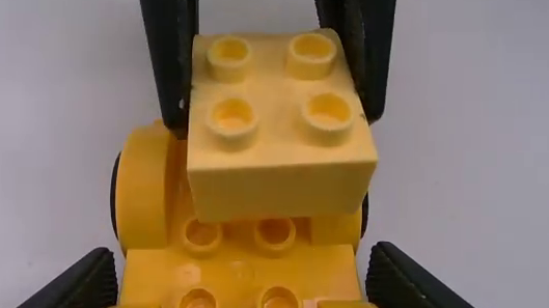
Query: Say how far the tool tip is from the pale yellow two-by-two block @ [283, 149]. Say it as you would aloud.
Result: Four centimetres
